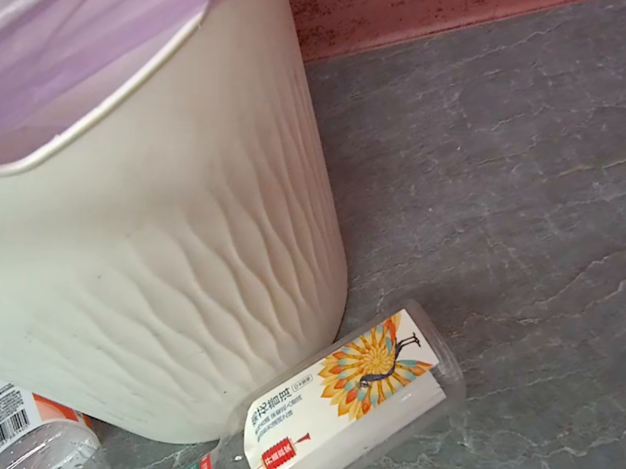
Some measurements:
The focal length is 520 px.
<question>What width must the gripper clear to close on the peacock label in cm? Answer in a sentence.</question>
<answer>The peacock label is approximately 3.9 centimetres in width.</answer>
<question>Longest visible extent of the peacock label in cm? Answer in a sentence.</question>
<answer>The real-world length of the peacock label comes to approximately 11.5 centimetres.</answer>
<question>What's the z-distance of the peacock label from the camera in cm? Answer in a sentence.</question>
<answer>In this image, the depth of the peacock label is roughly 28.1 centimetres.</answer>
